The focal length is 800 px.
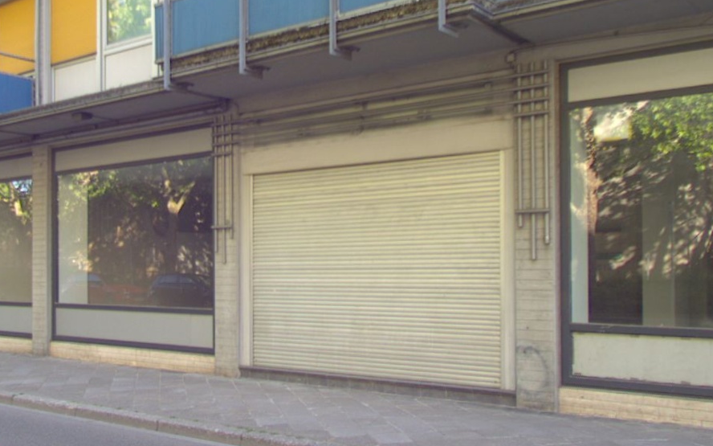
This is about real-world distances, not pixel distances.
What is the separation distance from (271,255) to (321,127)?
1.67 m

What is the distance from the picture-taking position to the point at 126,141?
455 inches

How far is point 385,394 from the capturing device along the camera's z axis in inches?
360

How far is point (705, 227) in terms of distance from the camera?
49.2ft

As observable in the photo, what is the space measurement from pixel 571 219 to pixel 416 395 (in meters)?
2.43

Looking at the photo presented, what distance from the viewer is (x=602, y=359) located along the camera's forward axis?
26.7ft

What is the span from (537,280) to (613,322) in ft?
2.57

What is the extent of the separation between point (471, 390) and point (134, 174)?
6.71 m

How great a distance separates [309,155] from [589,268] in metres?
3.37

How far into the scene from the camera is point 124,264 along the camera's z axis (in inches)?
749

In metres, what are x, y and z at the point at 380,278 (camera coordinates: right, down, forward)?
(0.26, 0.62, 9.36)

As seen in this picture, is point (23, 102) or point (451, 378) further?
point (23, 102)

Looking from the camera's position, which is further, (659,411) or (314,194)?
(314,194)

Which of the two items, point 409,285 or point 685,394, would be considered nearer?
point 685,394

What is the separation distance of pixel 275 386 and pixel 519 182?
365 centimetres

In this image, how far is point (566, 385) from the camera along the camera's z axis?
327 inches

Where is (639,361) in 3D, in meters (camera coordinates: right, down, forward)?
(2.53, 1.24, 7.94)

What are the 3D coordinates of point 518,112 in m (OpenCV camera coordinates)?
(1.55, -1.06, 8.49)

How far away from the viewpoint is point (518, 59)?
860cm

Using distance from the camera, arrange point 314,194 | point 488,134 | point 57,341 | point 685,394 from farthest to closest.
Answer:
1. point 57,341
2. point 314,194
3. point 488,134
4. point 685,394

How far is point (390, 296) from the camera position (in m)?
9.29

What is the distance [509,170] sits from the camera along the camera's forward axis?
28.4ft

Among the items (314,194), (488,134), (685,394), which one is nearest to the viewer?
(685,394)
